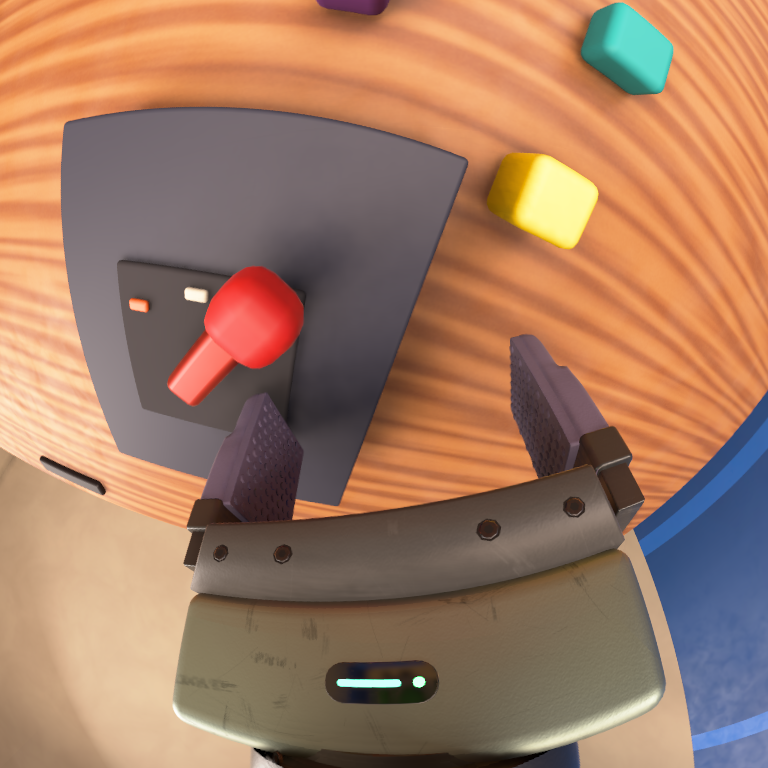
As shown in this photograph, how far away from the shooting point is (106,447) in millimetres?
244

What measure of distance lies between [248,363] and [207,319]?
16 millimetres

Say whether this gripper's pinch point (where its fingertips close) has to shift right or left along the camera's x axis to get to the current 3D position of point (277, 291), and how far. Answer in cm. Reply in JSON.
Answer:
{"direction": "left", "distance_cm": 3.0}

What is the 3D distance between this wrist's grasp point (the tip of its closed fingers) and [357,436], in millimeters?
38

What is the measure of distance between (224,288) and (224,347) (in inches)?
0.58

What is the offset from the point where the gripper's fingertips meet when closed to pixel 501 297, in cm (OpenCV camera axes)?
(5.9, -5.3, 3.4)

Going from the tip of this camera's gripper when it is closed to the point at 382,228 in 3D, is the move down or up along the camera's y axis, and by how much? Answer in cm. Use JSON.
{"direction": "up", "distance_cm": 5.7}

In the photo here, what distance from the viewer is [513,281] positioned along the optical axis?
159 millimetres

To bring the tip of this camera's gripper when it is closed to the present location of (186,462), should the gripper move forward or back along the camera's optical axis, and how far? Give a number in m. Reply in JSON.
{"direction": "forward", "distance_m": 0.043}

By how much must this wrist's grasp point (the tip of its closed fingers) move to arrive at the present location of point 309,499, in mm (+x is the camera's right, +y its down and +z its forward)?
(-51, 66, 65)

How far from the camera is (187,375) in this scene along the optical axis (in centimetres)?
9.9

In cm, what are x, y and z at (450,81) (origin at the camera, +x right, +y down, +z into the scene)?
(2.8, -13.0, 9.7)

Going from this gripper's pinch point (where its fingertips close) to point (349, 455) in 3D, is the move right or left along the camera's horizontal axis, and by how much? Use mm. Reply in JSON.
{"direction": "left", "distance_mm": 22}

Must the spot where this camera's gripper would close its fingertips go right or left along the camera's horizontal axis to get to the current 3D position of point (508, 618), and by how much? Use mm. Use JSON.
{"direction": "right", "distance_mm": 16}

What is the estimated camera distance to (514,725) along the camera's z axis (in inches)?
1.06

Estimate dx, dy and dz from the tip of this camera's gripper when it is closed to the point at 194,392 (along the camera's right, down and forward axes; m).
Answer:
(-0.071, -0.004, -0.028)

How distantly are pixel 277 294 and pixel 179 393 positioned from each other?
0.203ft

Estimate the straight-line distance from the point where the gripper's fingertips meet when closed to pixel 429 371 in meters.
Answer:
0.070

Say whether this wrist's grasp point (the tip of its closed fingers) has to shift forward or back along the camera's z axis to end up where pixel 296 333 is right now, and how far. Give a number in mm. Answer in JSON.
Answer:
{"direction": "back", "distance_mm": 51}

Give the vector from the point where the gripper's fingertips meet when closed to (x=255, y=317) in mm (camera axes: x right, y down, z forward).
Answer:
(-33, -22, -61)
